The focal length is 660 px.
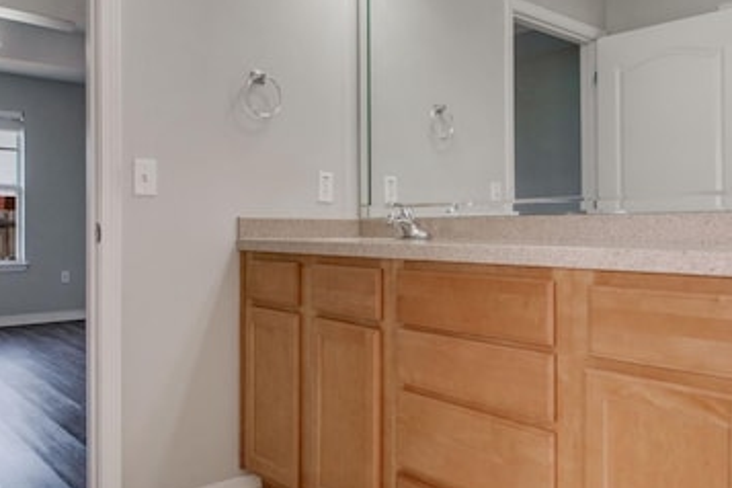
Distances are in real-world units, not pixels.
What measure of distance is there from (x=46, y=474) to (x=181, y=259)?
1.12m

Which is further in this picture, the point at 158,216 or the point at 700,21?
the point at 158,216

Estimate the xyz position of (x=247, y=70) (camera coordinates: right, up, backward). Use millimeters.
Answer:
(-412, 605, -2351)

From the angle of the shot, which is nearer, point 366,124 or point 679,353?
point 679,353

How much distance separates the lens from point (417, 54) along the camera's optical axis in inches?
98.7

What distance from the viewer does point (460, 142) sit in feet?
7.71

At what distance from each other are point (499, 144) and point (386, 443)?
106 centimetres

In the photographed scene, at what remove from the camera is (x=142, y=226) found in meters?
2.11

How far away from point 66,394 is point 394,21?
283 cm

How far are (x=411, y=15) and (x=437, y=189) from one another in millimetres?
690

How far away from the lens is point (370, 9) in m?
2.63

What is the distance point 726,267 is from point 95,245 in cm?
174

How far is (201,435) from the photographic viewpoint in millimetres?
2242

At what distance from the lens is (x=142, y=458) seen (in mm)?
2108

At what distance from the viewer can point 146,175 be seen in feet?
6.96

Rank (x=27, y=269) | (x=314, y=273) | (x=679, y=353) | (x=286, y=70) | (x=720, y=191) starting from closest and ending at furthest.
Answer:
(x=679, y=353), (x=720, y=191), (x=314, y=273), (x=286, y=70), (x=27, y=269)

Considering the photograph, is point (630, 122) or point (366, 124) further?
point (366, 124)

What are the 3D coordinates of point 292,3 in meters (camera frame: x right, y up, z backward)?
(-0.27, 0.89, -2.48)

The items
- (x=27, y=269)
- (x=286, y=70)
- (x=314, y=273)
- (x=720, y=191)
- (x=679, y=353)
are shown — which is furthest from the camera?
(x=27, y=269)

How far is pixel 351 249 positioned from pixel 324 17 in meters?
1.16

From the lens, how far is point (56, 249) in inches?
276

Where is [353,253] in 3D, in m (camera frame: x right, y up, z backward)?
(-0.03, -0.03, -1.81)

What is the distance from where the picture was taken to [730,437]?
39.8 inches
